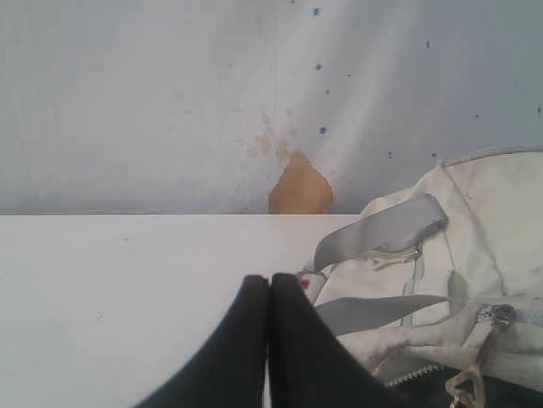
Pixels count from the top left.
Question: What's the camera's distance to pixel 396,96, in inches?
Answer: About 29.0 inches.

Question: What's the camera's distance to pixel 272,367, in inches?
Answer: About 4.0 inches.

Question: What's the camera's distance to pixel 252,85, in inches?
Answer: About 29.0 inches.

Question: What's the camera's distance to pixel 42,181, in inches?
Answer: About 32.5 inches.

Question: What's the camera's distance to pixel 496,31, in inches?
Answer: About 26.8 inches.

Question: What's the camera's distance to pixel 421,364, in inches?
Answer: About 11.6 inches.

